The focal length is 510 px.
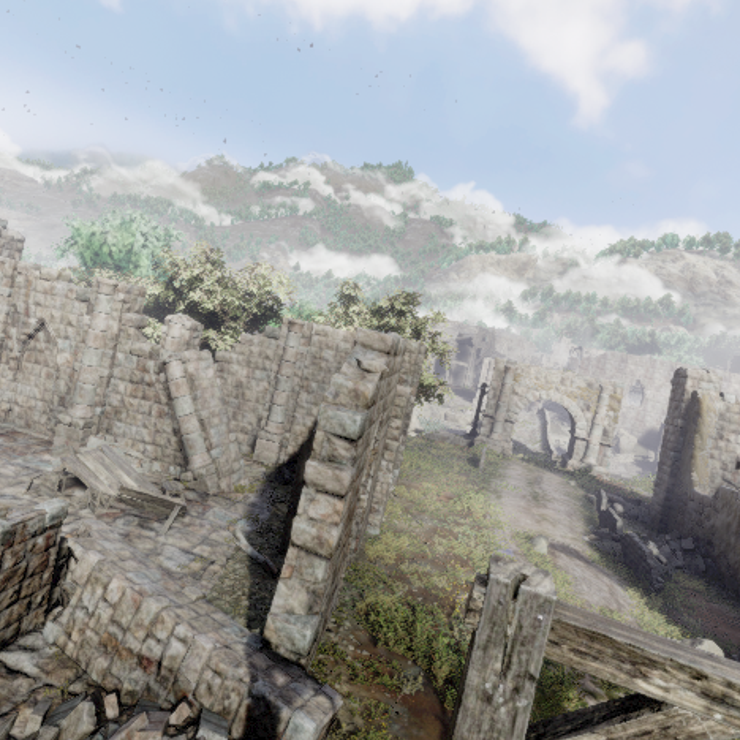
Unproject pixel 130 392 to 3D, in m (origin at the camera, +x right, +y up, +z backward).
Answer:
(-8.29, -0.79, -16.78)

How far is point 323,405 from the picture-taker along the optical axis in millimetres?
8519

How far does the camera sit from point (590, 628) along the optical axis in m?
2.30

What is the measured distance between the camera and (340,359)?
68.5 ft

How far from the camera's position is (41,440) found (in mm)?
16999

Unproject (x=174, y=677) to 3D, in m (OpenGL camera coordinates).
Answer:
(-2.71, -4.22, -6.92)

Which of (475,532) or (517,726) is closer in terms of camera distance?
(517,726)

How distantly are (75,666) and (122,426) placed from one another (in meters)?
10.5

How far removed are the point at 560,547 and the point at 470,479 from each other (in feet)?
23.9

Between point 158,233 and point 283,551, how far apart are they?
27.1 meters

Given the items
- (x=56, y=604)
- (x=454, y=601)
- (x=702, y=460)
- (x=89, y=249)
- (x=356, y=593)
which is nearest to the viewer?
(x=56, y=604)

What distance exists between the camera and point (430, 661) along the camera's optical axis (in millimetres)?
9850

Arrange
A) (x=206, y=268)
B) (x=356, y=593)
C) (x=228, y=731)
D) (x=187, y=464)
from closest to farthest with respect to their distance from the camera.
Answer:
(x=228, y=731)
(x=356, y=593)
(x=187, y=464)
(x=206, y=268)

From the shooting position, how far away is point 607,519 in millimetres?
21165

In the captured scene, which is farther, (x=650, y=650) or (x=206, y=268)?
(x=206, y=268)

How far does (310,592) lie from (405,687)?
2.42m

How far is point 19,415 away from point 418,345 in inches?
581

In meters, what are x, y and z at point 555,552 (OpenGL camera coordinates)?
(5.98, -5.95, -17.48)

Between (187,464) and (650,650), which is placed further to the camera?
(187,464)

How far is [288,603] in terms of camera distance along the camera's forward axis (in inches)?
320

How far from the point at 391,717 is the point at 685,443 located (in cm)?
1991

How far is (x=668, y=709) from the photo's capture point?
7.41 ft

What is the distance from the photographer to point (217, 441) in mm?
16372
